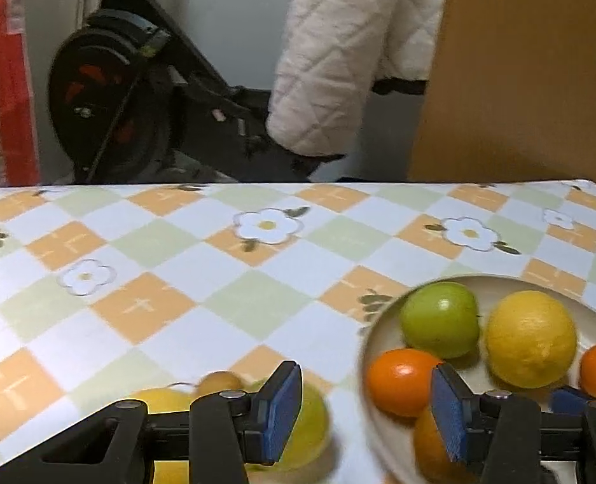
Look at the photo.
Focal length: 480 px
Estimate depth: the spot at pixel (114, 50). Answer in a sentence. The depth is 106.1 centimetres.
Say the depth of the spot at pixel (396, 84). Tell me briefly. Around 79.4 centimetres.
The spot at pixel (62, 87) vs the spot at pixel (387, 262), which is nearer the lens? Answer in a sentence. I'd say the spot at pixel (387, 262).
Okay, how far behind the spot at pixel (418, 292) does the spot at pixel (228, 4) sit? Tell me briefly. 95.3 centimetres behind.
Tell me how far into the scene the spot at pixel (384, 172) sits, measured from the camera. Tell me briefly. About 122.6 centimetres from the camera.
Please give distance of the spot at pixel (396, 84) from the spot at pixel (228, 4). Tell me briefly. Estimated: 70.0 centimetres.
